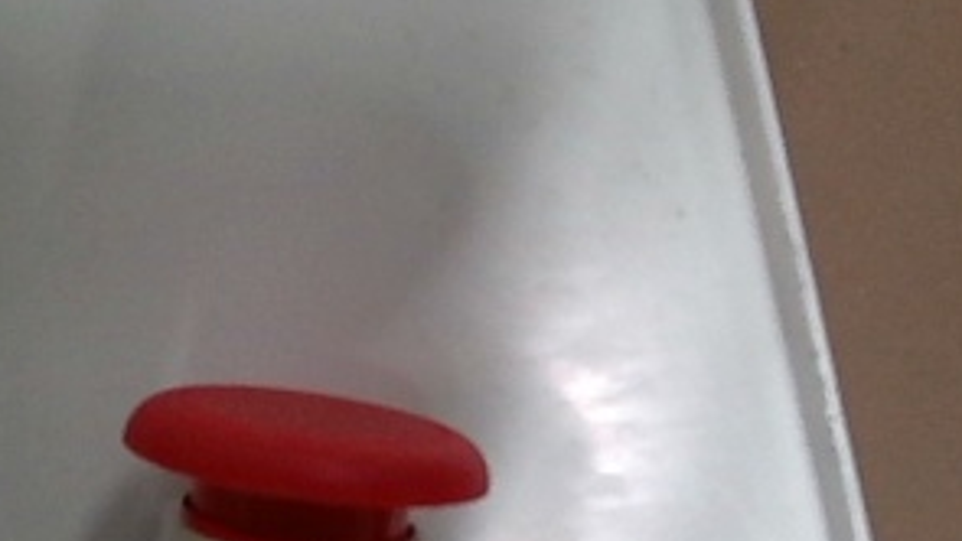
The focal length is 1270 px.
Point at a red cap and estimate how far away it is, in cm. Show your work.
Pixel: (304, 474)
Edges: (139, 453), (478, 496)
Apparent size = sqrt((478 - 139)^2 + (496 - 453)^2) = 342 px
True size: about 3.6 cm
Depth = focal length * true size / apparent size = 1270 * 3.6 / 342 = 13.4 cm
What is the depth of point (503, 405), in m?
0.153
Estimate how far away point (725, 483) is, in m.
0.152
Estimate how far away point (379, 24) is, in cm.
15.0
